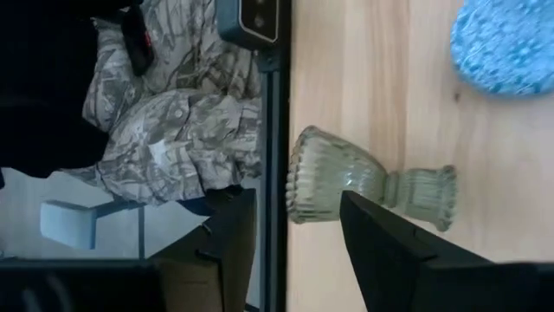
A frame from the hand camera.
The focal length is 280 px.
- Depth reading at the spot at pixel (x=428, y=115) (cm)? Digits only.
= 18.3
- How far is the spot at pixel (x=289, y=278) to the spot at pixel (x=91, y=65) (cm)? Digits only.
= 60.9
- Give the 3D distance separating the spot at pixel (x=428, y=115) and the spot at pixel (x=204, y=89). I need it in cm. Digits only.
= 50.0
- Give me the direct distance from the spot at pixel (x=477, y=140) to the spot at pixel (x=394, y=87). I need it in cm. Digits only.
= 6.1
- How far away from the viewer does the spot at pixel (x=91, y=65) sit (cm)? Digits only.
= 59.3
- please estimate depth for the spot at pixel (x=394, y=87)
I need it in cm. Digits only.
= 19.5
- How far does the camera sit from the spot at pixel (x=446, y=28) (cm)? Digits only.
= 17.5
- How far off is the spot at pixel (x=289, y=278) from whoever took this picture (cm)? Digits only.
= 25.5
